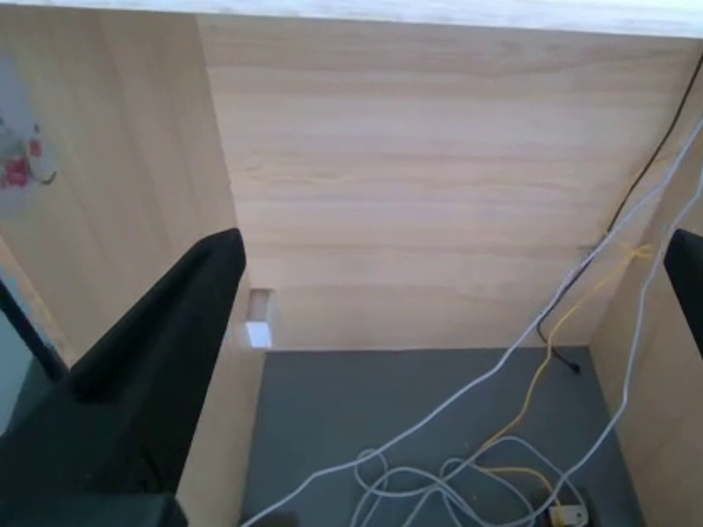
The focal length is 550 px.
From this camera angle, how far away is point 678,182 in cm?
87.0

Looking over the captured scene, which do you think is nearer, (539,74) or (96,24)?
(96,24)

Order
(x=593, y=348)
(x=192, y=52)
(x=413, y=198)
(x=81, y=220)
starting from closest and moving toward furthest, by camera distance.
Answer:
(x=81, y=220)
(x=192, y=52)
(x=413, y=198)
(x=593, y=348)

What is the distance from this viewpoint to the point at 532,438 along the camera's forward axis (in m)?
1.089

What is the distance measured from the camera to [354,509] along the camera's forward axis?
40.36 inches

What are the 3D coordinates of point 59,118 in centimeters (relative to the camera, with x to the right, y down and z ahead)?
(-19.8, -9.9, 41.7)

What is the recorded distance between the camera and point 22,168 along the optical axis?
37.5cm

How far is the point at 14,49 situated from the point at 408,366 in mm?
960

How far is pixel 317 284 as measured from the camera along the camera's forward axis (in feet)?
3.541

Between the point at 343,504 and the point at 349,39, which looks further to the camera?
the point at 343,504

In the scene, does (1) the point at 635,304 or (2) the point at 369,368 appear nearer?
(1) the point at 635,304

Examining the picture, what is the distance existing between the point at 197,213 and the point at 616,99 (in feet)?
2.011

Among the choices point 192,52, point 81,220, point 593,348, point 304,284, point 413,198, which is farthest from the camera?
point 593,348

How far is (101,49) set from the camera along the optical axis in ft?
1.574

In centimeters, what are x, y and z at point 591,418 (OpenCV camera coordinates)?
(49.4, 32.2, 111.2)

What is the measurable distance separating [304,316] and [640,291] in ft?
2.118

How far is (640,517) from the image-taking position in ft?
3.272

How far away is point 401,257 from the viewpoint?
103.4cm

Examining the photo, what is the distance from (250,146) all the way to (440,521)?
72.4 centimetres

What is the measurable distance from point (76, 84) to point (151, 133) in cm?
14.4

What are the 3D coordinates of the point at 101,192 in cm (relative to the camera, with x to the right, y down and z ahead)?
(-19.6, -5.6, 47.7)

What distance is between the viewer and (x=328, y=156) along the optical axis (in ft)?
2.879

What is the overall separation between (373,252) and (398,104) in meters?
0.296
